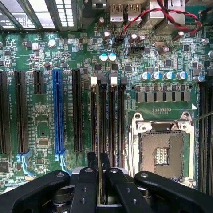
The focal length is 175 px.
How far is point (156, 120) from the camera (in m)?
0.198
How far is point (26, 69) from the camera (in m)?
0.193
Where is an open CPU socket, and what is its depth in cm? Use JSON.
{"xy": [162, 152], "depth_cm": 20.1}
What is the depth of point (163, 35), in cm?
19.3
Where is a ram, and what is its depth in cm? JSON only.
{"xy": [98, 133], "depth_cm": 19.3}
